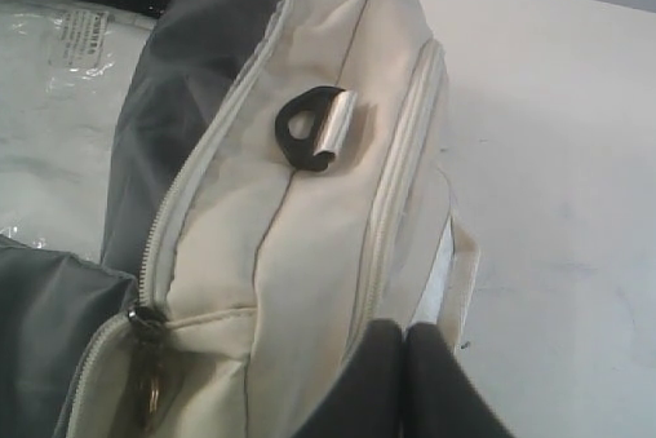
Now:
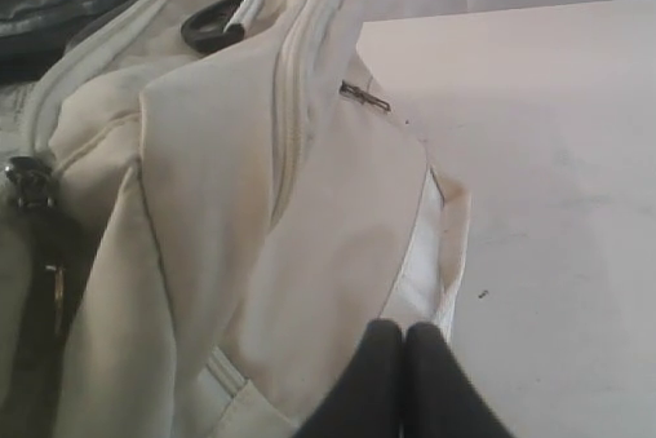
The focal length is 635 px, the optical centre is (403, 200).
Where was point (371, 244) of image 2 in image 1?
[388, 305]
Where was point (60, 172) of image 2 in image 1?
[173, 326]
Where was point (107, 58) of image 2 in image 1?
[209, 160]
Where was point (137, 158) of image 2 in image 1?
[248, 356]
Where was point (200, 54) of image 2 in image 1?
[291, 169]
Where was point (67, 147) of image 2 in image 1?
[184, 311]
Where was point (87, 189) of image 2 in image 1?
[195, 349]
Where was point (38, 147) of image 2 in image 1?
[157, 298]
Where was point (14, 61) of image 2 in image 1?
out of view
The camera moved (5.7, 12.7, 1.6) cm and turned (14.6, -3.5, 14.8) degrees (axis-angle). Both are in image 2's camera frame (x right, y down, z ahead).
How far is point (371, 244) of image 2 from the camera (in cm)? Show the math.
Match in image 1: (388, 305)
Lens distortion: small
Without the rotation = (388, 305) rotated by (-14.6, 3.5, -14.8) degrees = (479, 476)
Shift in y = 476 − 244 = 232 px
Pixels from centre = 476 − 200 = 276 px
Depth = (focal length × move down − pixels from centre × move ahead) ÷ shift = (635 × 12.7 − 276 × 1.6) ÷ 232 = (8064.5 − 441.6) ÷ 232 = 7622.9 ÷ 232 = 32.9 cm
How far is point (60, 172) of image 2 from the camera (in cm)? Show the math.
Match in image 1: (173, 326)
Lens distortion: small
Without the rotation = (173, 326) rotated by (-14.6, 3.5, -14.8) degrees = (260, 558)
Shift in y = 558 − 172 = 386 px
Pixels from centre = 558 − 200 = 358 px
Depth = (focal length × move down − pixels from centre × move ahead) ÷ shift = (635 × 12.7 − 358 × 1.6) ÷ 386 = (8064.5 − 572.8) ÷ 386 = 7491.7 ÷ 386 = 19.4 cm
